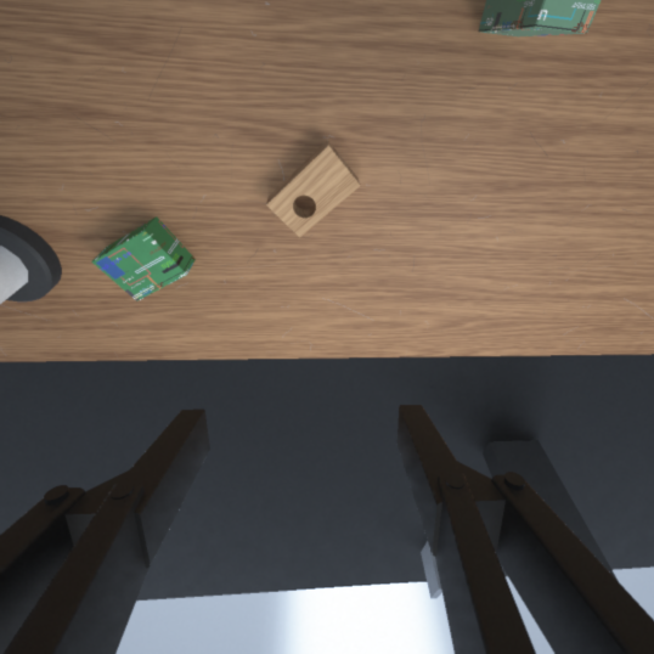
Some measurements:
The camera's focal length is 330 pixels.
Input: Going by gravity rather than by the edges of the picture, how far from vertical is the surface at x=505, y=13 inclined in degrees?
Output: 0
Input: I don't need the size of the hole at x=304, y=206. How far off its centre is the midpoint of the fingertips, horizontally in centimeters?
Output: 0.6
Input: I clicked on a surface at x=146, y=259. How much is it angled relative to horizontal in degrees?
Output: 0
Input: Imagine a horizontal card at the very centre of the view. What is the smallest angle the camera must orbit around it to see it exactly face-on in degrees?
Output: 41
